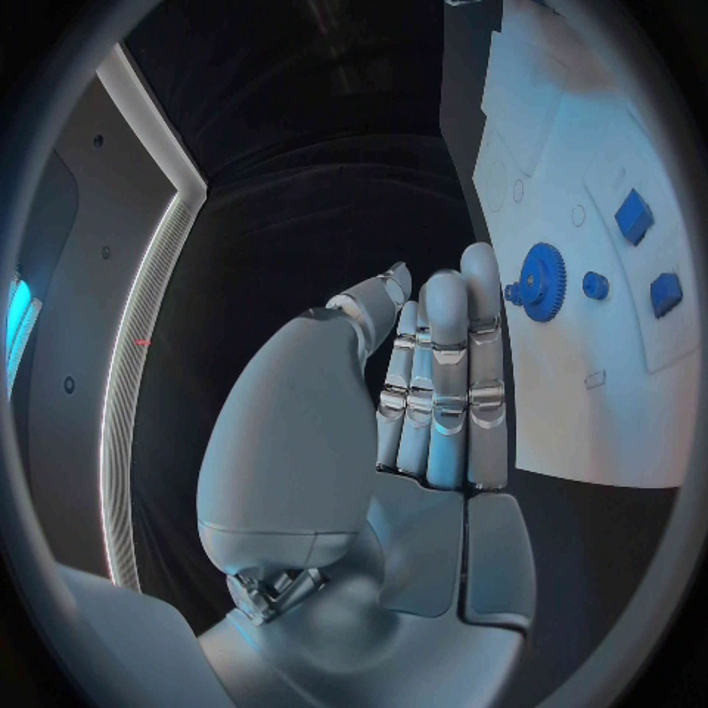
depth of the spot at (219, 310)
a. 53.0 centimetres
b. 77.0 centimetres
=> b
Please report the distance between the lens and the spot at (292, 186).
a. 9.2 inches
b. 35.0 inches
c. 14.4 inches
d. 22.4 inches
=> b
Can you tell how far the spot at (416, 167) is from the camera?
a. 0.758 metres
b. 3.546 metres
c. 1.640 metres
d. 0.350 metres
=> a
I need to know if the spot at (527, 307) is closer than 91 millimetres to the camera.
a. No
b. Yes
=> a
